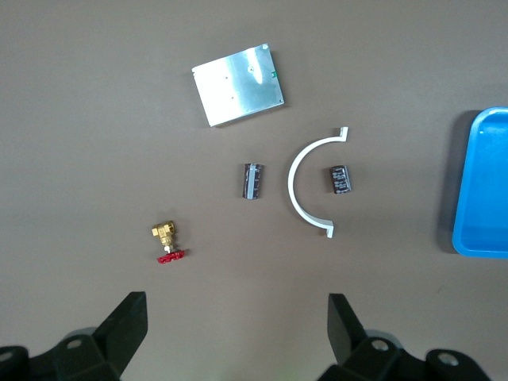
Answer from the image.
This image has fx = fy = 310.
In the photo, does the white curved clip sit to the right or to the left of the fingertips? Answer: Right.
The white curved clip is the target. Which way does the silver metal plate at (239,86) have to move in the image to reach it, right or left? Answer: Right.
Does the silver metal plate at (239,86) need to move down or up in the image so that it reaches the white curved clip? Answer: Down.
